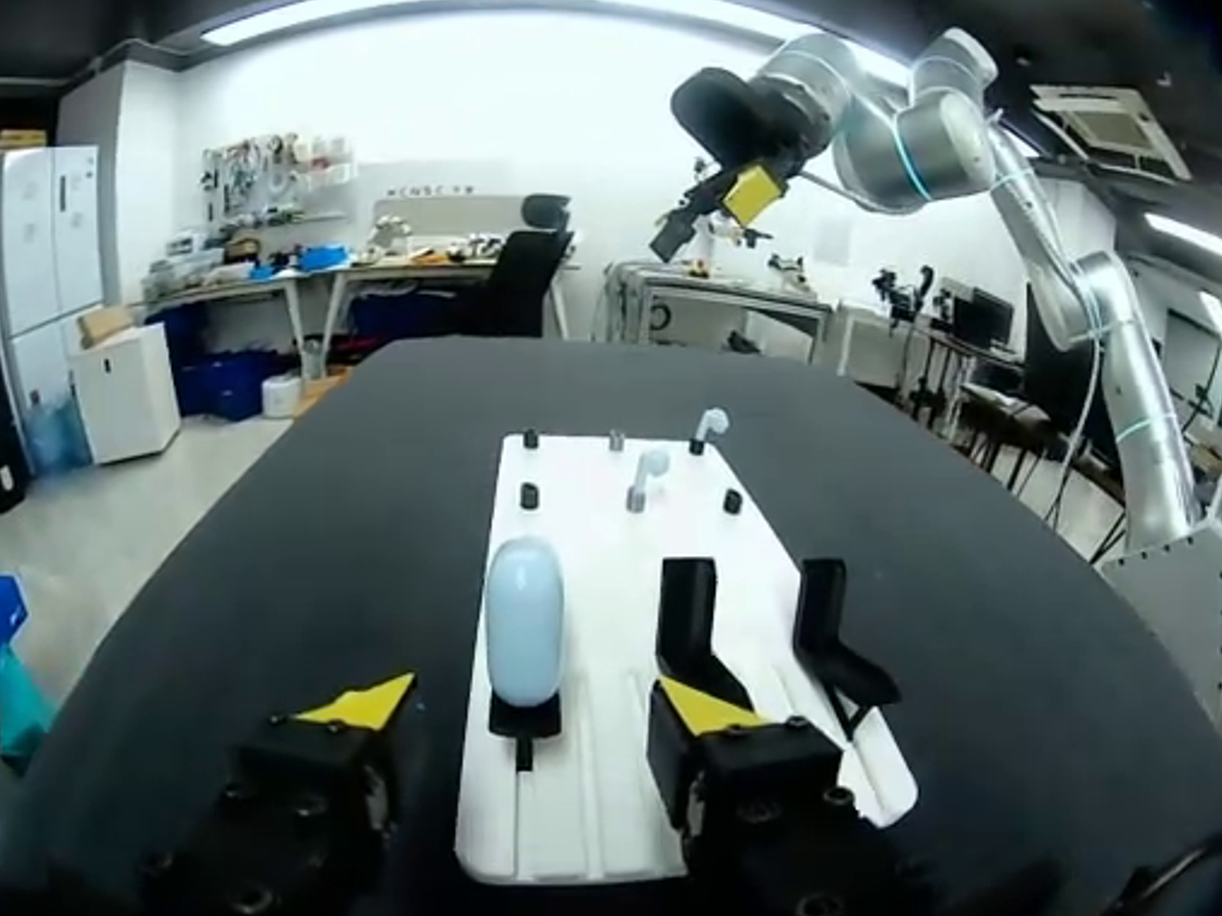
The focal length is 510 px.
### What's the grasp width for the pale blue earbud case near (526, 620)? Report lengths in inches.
Around 0.9 inches, I'd say.

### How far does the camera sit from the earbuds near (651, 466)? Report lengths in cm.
Roughly 27.7 centimeters from the viewpoint.

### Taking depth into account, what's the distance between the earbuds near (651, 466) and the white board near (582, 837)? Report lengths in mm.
Just about 198 millimeters.

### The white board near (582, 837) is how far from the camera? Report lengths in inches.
That's 4.9 inches.

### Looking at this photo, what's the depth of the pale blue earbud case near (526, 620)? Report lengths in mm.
Roughly 139 millimeters.

